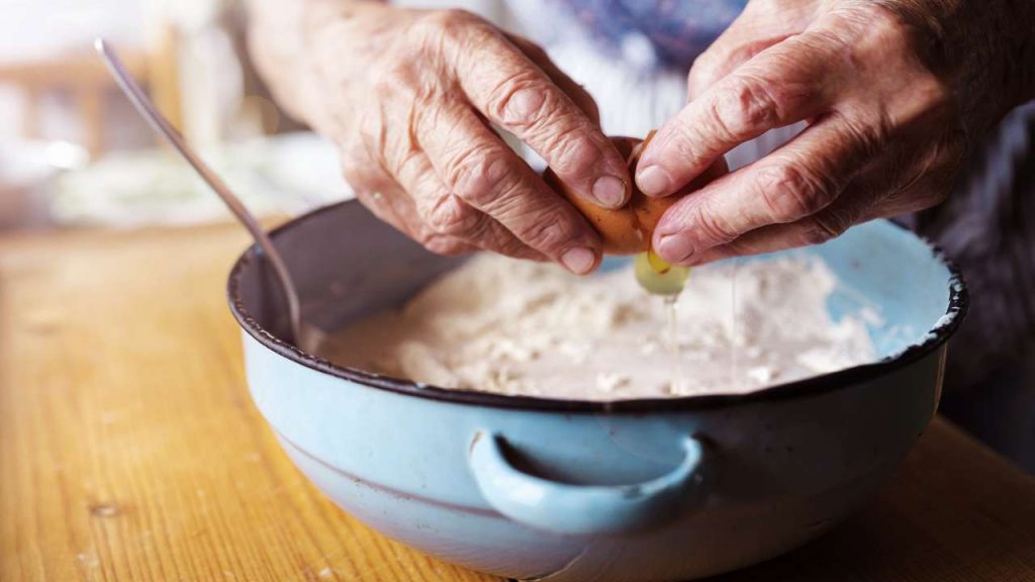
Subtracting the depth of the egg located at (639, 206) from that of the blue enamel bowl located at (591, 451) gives -9.2 cm.
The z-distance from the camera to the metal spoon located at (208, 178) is 63.0 cm.
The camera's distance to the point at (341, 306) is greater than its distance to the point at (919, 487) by 11.1 cm.
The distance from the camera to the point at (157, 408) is 70.6 cm.
